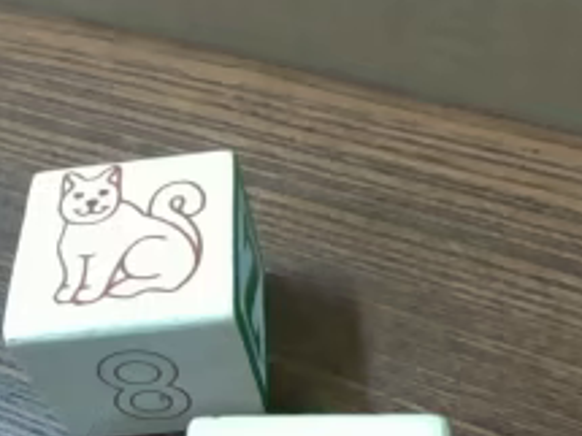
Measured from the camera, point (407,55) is 17 centimeters away.
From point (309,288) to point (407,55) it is 5 centimeters.
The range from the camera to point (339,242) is 15 centimeters.
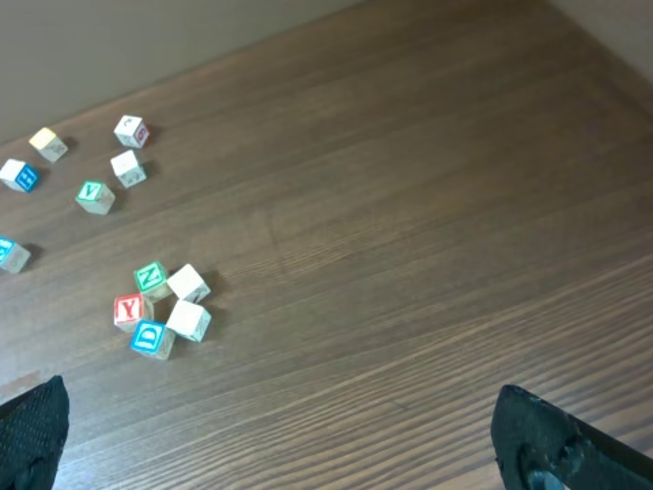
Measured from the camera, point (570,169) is 52 centimeters away.
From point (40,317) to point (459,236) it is 48 centimeters.
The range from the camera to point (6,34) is 49 centimeters.
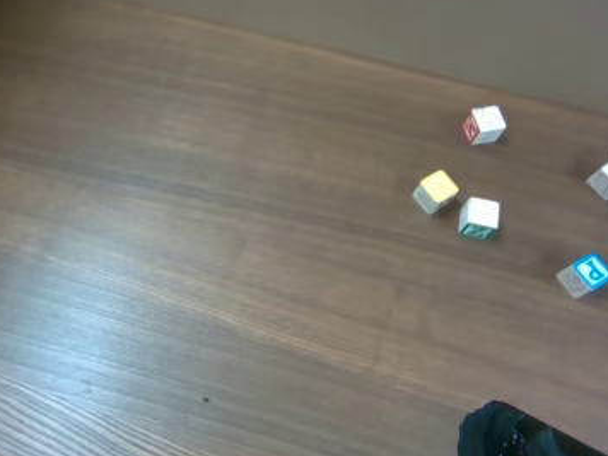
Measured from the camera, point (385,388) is 55 centimeters away.
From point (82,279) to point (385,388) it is 33 centimeters.
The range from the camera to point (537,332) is 59 centimeters.
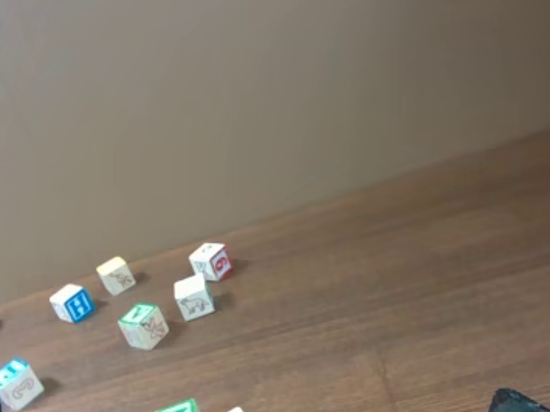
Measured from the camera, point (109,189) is 60 centimeters away.
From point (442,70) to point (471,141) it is 10 centimeters.
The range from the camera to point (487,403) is 31 centimeters.
